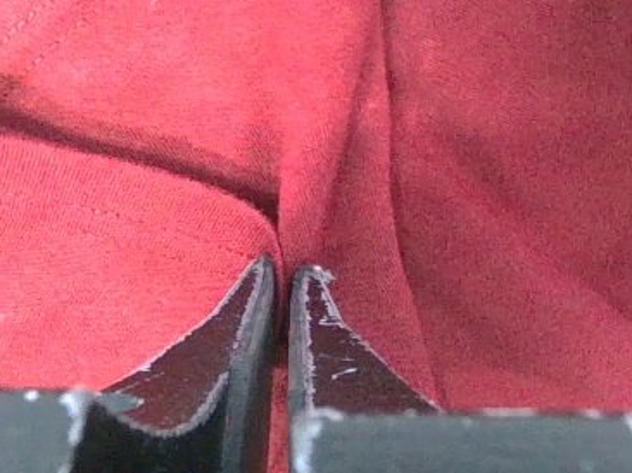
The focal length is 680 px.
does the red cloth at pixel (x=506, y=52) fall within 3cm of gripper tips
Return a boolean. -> False
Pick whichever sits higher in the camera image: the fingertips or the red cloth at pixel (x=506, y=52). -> The red cloth at pixel (x=506, y=52)
